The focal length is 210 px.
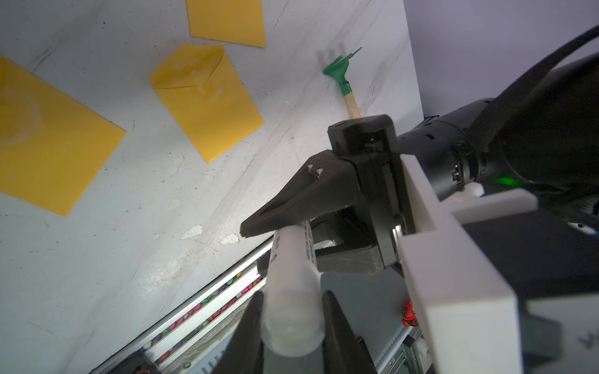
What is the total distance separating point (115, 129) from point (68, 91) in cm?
5.2

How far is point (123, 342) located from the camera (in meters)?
0.28

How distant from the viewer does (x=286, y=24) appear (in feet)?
1.16

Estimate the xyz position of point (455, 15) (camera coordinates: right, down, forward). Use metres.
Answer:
(0.374, -0.367, 0.486)

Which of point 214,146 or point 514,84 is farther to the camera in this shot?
point 214,146

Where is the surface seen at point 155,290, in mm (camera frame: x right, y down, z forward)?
(-191, 137, 289)

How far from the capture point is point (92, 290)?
255 mm

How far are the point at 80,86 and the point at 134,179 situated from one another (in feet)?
0.36

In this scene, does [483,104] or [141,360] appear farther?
[141,360]

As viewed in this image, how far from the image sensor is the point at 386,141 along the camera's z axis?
12.0 centimetres

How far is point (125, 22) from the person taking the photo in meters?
0.25

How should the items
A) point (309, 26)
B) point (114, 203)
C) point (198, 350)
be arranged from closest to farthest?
1. point (114, 203)
2. point (198, 350)
3. point (309, 26)

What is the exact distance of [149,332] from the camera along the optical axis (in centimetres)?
29.1

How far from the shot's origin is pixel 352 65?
1.436 feet

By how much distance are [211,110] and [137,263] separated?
21.8 centimetres

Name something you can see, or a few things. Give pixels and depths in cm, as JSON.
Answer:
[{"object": "green rake", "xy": [338, 70], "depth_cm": 41.1}, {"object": "glue stick", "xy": [292, 259], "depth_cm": 9.7}]

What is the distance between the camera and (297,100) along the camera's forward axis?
14.83 inches

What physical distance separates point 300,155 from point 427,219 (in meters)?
0.32
